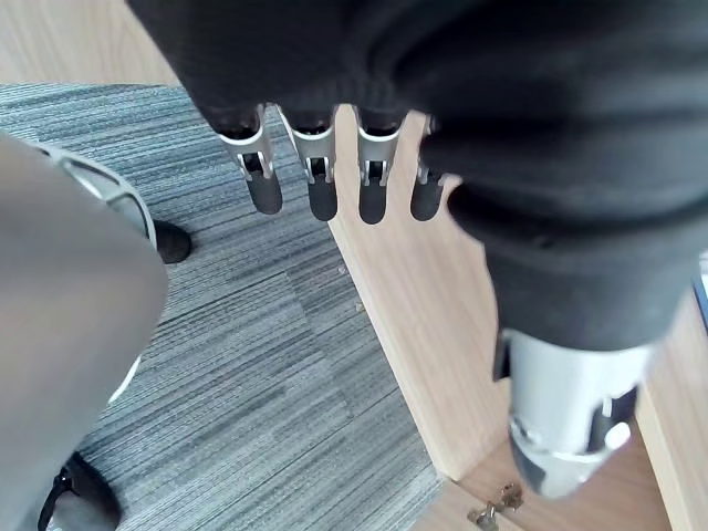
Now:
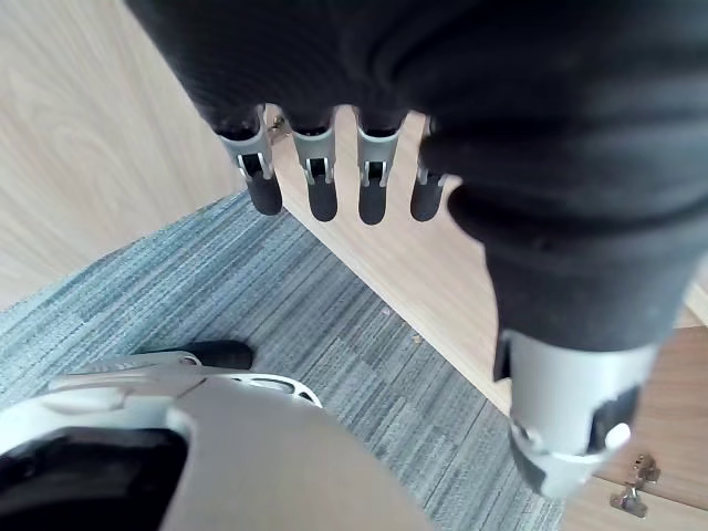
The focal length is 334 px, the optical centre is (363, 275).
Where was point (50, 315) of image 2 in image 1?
[7, 118]
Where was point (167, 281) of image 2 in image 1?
[139, 142]
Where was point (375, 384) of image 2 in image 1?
[302, 329]
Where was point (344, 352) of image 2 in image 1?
[285, 287]
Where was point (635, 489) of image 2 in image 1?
[494, 510]
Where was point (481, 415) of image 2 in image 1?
[387, 399]
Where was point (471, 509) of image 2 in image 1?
[342, 478]
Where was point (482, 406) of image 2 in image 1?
[391, 392]
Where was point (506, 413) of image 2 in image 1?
[410, 406]
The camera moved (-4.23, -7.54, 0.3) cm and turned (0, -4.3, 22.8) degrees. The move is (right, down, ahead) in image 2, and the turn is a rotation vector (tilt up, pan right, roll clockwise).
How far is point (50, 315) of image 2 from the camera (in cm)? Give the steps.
Same point in image 1: (7, 118)
Lens distortion: small
Without the rotation = (7, 118) rotated by (0, 4.3, -22.8) degrees = (27, 264)
Shift in y = 264 − 315 = -51 px
Pixels from centre = 264 − 275 = -11 px
Depth = (focal length × move down − pixels from centre × move ahead) ÷ shift = (334 × (-7.54) − (-11) × 0.3) ÷ (-51) = (-2518.36 − (-3.3)) ÷ (-51) = -2515.06 ÷ (-51) = 49.3 cm
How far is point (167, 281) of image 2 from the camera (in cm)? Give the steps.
Same point in image 1: (139, 142)
Lens distortion: small
Without the rotation = (139, 142) rotated by (0, 4.3, -22.8) degrees = (142, 236)
Shift in y = 236 − 281 = -45 px
Pixels from centre = 236 − 275 = -39 px
Depth = (focal length × move down − pixels from centre × move ahead) ÷ shift = (334 × (-7.54) − (-39) × 0.3) ÷ (-45) = (-2518.36 − (-11.7)) ÷ (-45) = -2506.66 ÷ (-45) = 55.7 cm
